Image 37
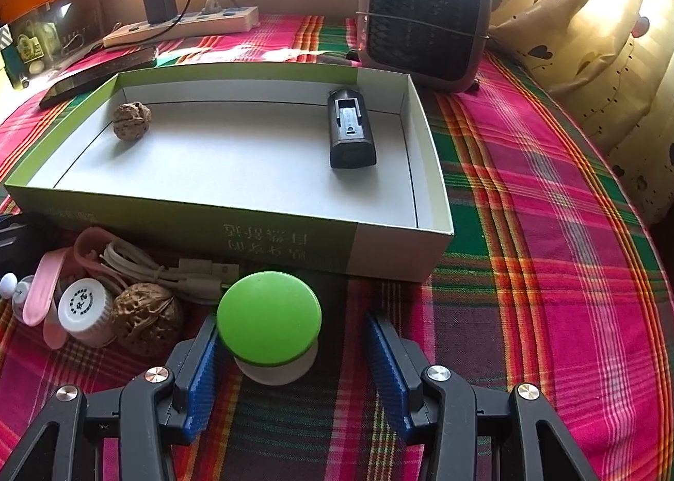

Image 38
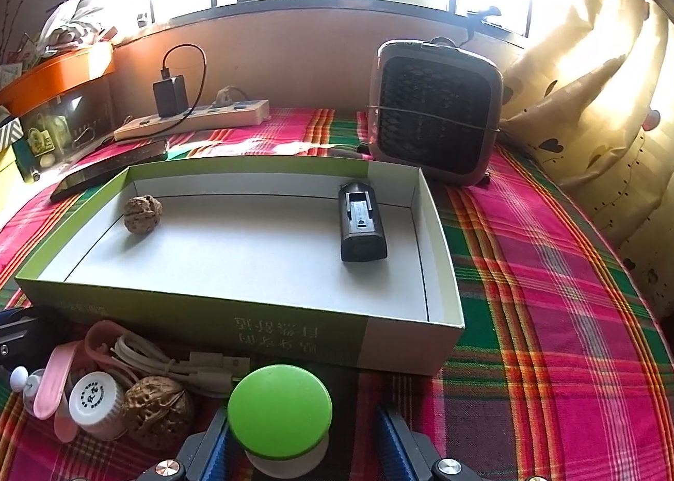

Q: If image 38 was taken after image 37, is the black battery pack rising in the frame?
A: no
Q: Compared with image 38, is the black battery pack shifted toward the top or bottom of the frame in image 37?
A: top
